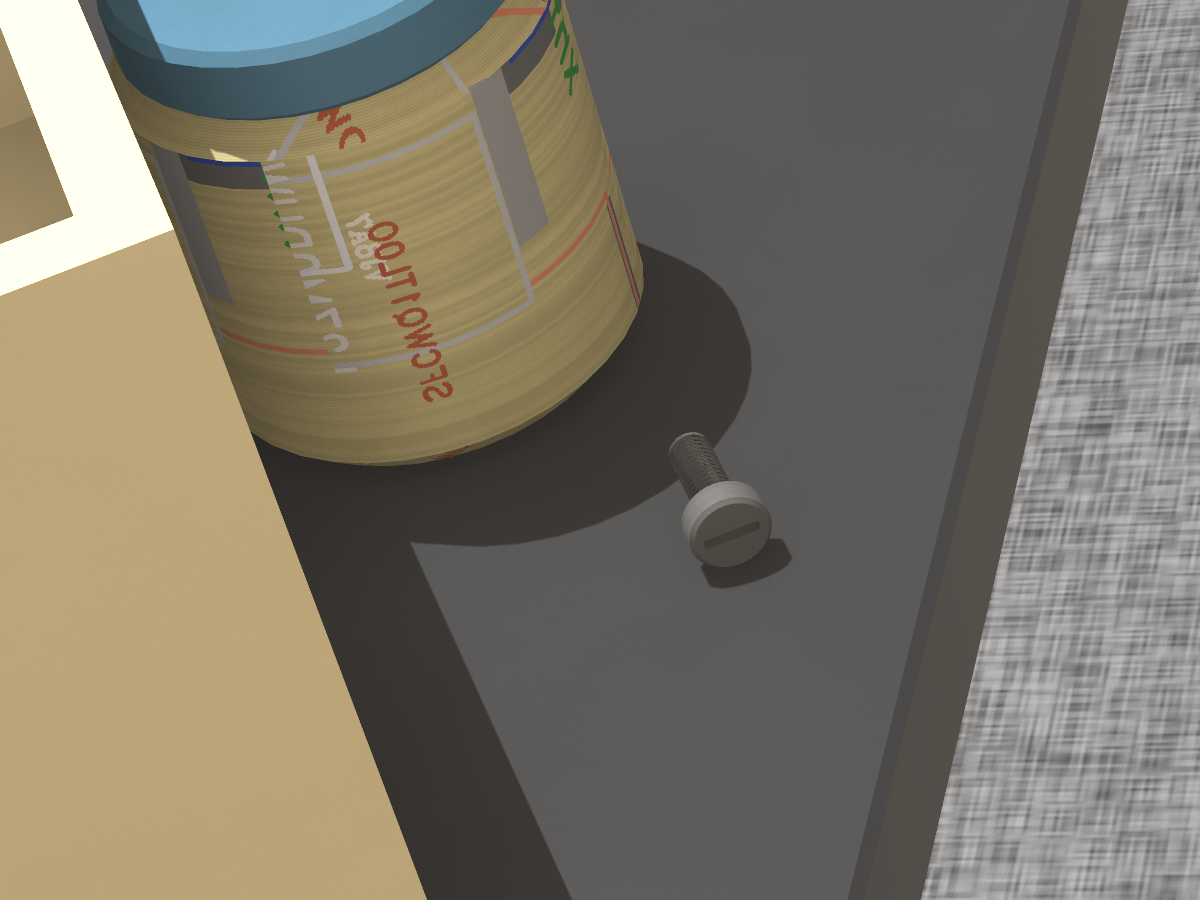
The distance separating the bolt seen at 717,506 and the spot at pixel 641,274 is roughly 83 mm.
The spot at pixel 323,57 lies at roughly 778 mm from the camera.
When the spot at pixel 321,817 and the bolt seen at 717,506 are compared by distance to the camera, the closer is the spot at pixel 321,817.
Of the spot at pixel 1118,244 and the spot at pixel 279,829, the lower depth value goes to the spot at pixel 279,829.
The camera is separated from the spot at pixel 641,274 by 854 mm.
